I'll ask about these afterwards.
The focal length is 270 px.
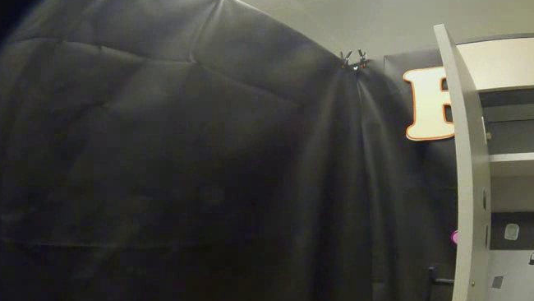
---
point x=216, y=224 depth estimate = 488mm
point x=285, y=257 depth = 561mm
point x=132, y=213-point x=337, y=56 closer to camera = Point x=132, y=213
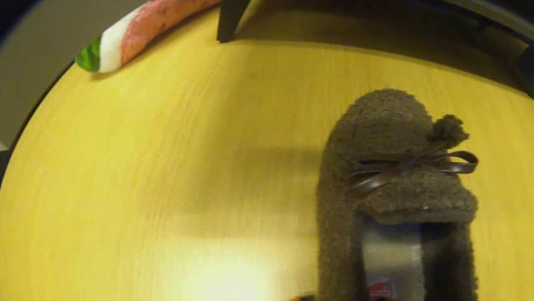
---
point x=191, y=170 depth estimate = 167mm
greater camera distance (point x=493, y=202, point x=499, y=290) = Point x=493, y=202
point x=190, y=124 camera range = 186mm
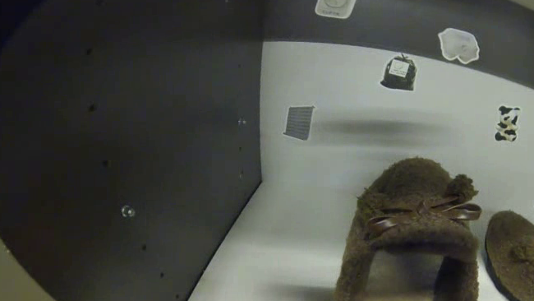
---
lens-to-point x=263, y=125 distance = 298mm
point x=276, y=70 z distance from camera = 267mm
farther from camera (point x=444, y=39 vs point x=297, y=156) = Point x=297, y=156
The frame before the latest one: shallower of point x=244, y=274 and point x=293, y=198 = Point x=244, y=274
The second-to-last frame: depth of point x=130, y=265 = 139mm
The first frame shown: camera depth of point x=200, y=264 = 435mm
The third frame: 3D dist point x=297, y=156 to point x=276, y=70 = 114mm
